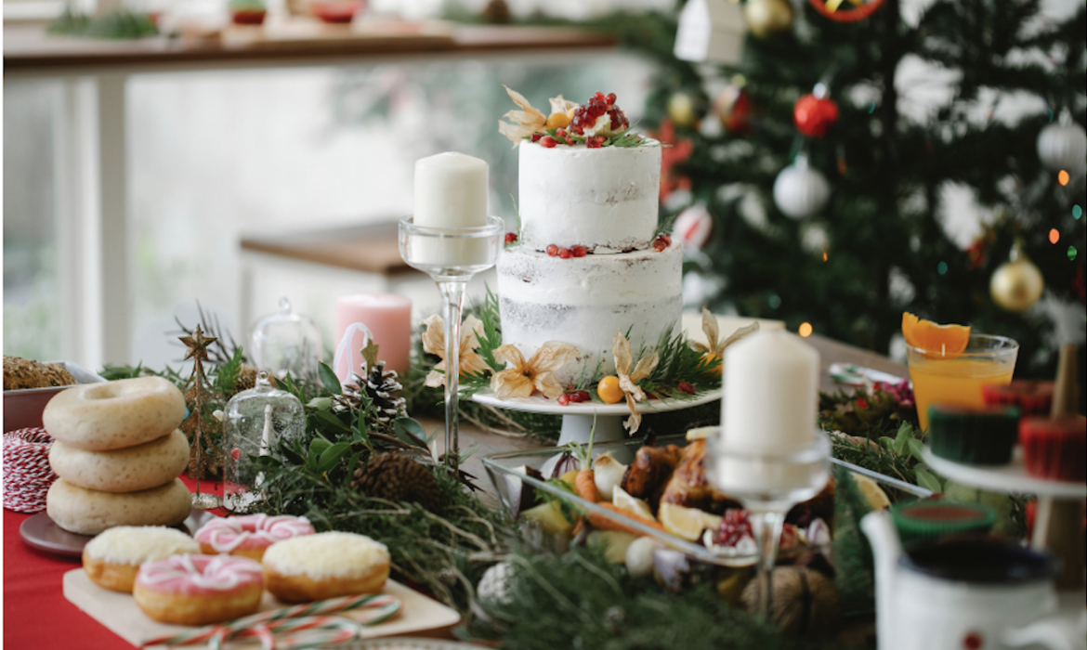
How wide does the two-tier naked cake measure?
~15cm

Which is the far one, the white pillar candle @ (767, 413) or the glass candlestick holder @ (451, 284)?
the glass candlestick holder

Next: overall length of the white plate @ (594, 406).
~21cm

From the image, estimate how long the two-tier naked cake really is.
~24cm

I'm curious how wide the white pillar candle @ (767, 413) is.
~6cm

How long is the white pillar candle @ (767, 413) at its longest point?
~10cm

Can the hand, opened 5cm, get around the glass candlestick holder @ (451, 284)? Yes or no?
no

